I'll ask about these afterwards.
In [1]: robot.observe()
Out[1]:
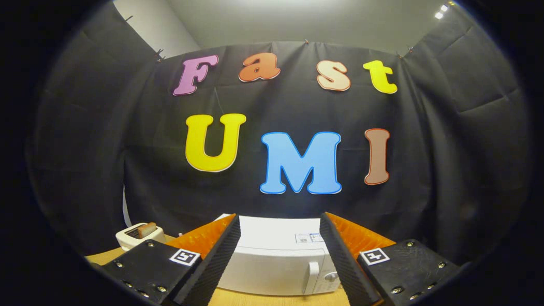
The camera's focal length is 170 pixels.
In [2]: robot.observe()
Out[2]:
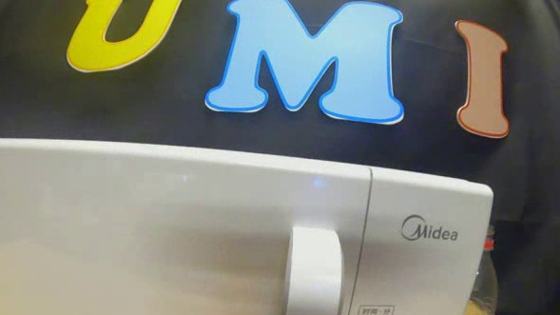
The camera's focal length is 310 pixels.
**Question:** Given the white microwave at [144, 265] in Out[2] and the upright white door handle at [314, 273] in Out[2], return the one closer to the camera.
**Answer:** The upright white door handle.

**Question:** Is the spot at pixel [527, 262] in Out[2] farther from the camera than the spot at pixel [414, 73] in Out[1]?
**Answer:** No.

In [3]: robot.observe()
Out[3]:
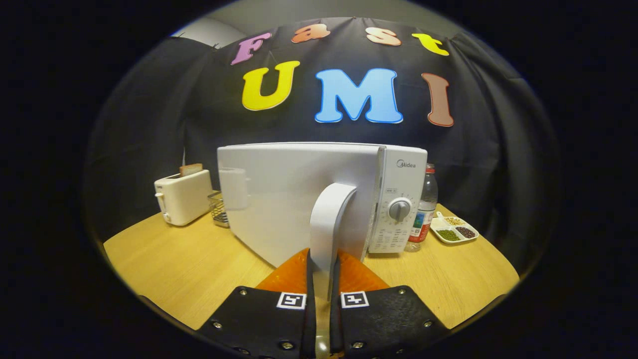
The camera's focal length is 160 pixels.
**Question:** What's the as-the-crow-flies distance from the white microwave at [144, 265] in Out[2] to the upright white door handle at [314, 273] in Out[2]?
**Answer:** 0.081 m.

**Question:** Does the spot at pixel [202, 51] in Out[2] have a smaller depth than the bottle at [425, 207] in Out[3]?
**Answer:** No.

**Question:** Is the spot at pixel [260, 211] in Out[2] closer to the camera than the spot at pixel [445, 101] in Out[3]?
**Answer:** Yes.

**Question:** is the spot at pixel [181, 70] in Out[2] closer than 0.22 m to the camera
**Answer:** No.

